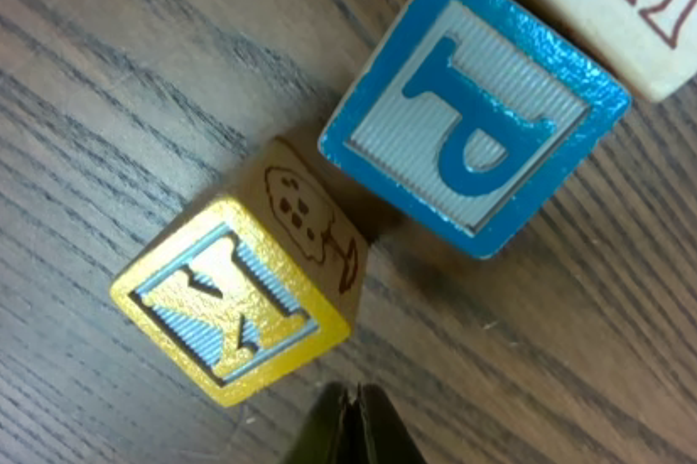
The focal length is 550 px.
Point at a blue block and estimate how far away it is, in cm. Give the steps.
Position in the image: (480, 107)
Edges: (403, 210), (541, 23)
Apparent size = sqrt((541 - 403)^2 + (210 - 23)^2) = 232 px
Actual size ≈ 2.9 cm
Distance = focal length * actual size / apparent size = 550 * 2.9 / 232 = 6.9 cm
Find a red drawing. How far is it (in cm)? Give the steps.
Position in the image: (304, 211)
Edges: (270, 167), (355, 279)
Apparent size = sqrt((355 - 270)^2 + (279 - 167)^2) = 141 px
Actual size ≈ 2.5 cm
Distance = focal length * actual size / apparent size = 550 * 2.5 / 141 = 9.8 cm
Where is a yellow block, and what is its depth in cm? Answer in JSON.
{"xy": [240, 291], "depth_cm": 8.5}
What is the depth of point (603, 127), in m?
0.069
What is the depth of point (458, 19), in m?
0.066
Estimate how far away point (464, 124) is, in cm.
7.1
